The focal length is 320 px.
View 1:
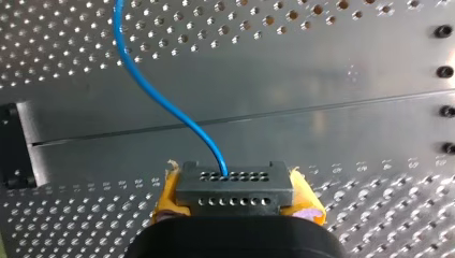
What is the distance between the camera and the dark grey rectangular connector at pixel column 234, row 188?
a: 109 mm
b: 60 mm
a
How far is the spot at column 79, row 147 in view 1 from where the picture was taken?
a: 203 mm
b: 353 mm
b
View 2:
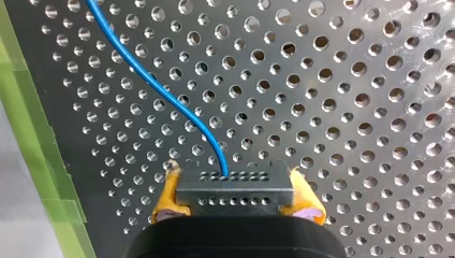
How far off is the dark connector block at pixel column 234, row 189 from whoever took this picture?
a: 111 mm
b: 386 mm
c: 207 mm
a
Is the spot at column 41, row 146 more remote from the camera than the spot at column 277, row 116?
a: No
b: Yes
b
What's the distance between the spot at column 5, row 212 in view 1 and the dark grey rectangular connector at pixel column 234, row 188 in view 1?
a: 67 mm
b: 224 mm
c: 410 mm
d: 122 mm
c
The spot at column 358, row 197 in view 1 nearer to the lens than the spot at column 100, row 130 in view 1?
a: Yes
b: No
a
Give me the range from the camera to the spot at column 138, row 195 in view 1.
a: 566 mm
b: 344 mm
b
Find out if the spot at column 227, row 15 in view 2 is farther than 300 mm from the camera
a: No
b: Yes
a
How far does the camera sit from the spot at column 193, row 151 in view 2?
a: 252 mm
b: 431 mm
a
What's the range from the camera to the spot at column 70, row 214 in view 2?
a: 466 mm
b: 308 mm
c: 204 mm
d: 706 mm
b
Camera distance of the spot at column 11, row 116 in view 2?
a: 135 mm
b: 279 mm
b
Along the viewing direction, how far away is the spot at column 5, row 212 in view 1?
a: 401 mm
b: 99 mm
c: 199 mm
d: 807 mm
a
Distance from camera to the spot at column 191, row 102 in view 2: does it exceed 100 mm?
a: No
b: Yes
b
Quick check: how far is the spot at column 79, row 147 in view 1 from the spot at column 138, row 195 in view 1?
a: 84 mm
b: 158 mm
a
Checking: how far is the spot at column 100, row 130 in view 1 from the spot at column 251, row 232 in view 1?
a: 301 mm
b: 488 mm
a
